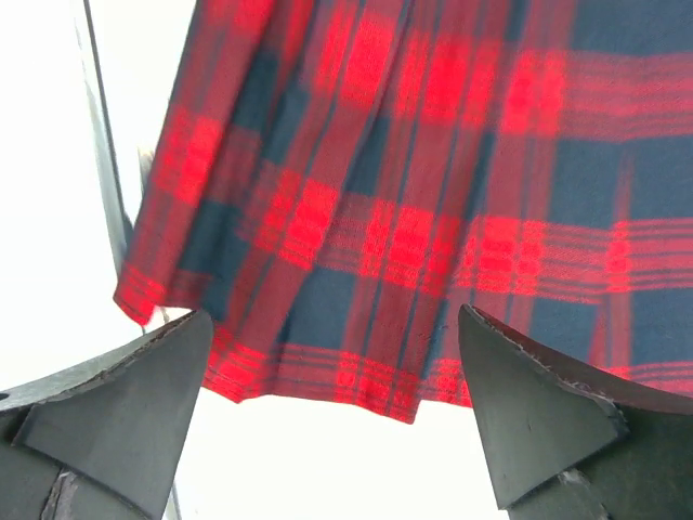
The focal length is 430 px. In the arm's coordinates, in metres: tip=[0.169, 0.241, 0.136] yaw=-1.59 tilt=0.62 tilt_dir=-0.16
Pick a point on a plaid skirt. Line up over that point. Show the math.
Plaid skirt: pixel (374, 167)
Going straight down, the gripper lands at: (322, 256)
Error right in the picture ≈ 0.028 m
Error up in the picture ≈ 0.048 m
Picture right, in the arm's axes = (cos(yaw), sin(yaw)) = (cos(-1.59), sin(-1.59)) = (-0.019, -1.000)
Picture up, in the arm's axes = (-sin(yaw), cos(yaw)) = (1.000, -0.019)
Move = error right × picture right + error up × picture up = 0.028 × (-0.019, -1.000) + 0.048 × (1.000, -0.019) = (0.047, -0.029) m
Target = tip + move = (0.169, 0.241) + (0.047, -0.029) = (0.216, 0.212) m
Distance to move = √(0.047² + (-0.029)²) = 0.055 m
Lined up before moving (within 0.02 m)? 0.055 ≥ 0.02, so no
